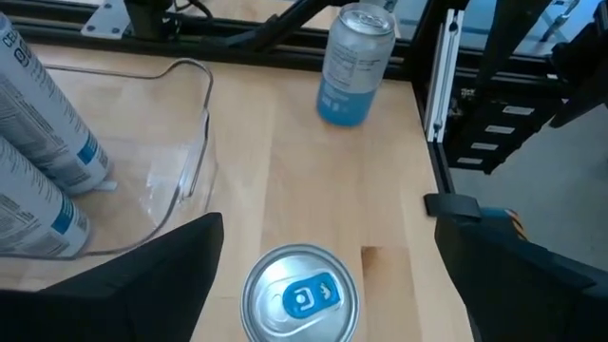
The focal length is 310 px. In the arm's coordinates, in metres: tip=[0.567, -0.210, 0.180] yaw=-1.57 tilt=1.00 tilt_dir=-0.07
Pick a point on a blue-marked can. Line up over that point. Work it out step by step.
Blue-marked can: pixel (362, 31)
Spot straight below the gripper: (318, 269)
Error right in the image ≈ 0.046 m
Error up in the image ≈ 0.221 m
Image right, in the arm's axes = (cos(yaw), sin(yaw)) = (cos(-1.57), sin(-1.57)) = (0.001, -1.000)
Image up, in the arm's axes = (-sin(yaw), cos(yaw)) = (1.000, 0.001)
Move = error right × image right + error up × image up = 0.046 × (0.001, -1.000) + 0.221 × (1.000, 0.001) = (0.221, -0.046) m
New position = tip + move = (0.567, -0.210) + (0.221, -0.046) = (0.788, -0.256) m
Length of the move = √(0.221² + (-0.046)²) = 0.226 m
Lined up before the move (within 0.02 m)? 0.226 ≥ 0.02, so no
